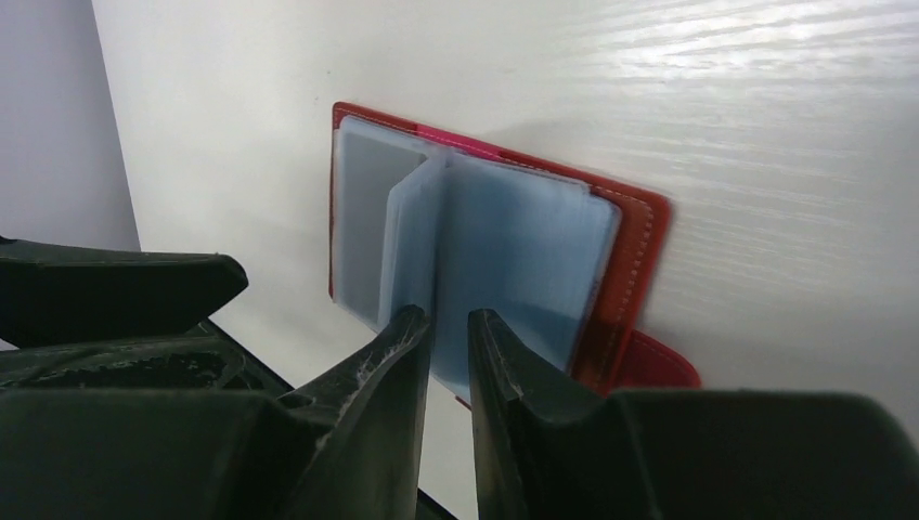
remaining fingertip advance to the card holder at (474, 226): 4 cm
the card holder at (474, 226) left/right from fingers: 1 cm to the right
